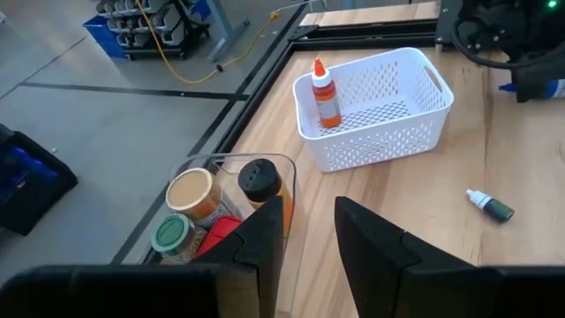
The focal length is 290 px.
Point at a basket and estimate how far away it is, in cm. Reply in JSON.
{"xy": [395, 95], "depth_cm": 46.8}
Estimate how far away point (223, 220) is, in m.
0.321
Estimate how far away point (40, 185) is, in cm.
185.3
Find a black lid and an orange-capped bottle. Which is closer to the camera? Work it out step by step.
Black lid: pixel (259, 181), depth ~ 30.2 cm
Orange-capped bottle: pixel (322, 82), depth ~ 41.8 cm
Compare the depths: 30.2 < 41.8
Closer to the camera: black lid
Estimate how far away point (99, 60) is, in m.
3.397
